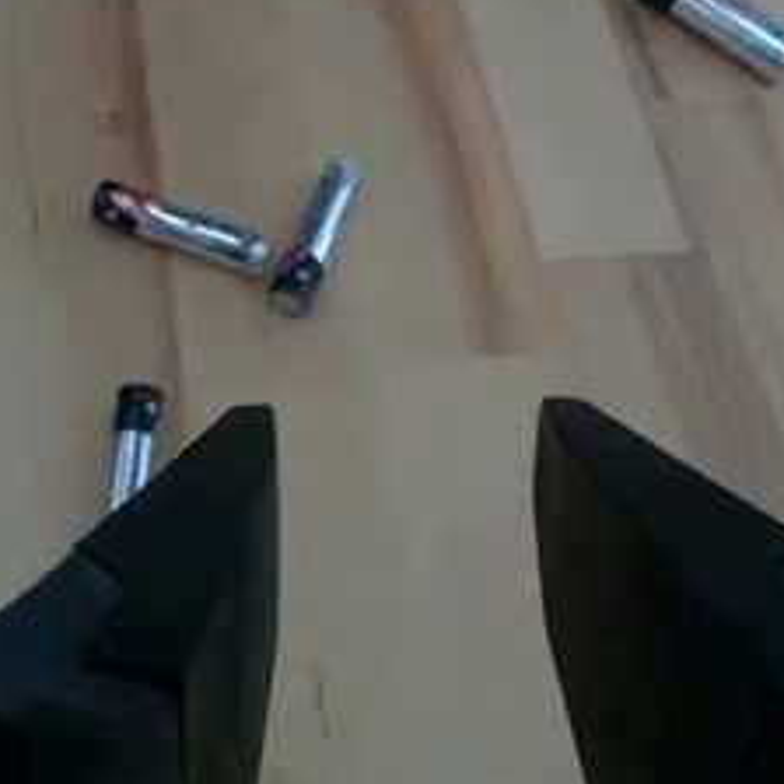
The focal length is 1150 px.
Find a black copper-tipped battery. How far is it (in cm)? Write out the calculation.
Pixel: (134, 211)
Edges: (96, 200), (269, 257)
Span in the image = √((269 - 96)² + (257 - 200)²) = 182 px
Physical span ≈ 4.3 cm
Depth = focal length · physical span / span in the image = 1150 · 4.3 / 182 = 27.2 cm
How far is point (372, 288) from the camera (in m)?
0.276
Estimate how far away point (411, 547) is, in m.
0.243
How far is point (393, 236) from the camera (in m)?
0.285
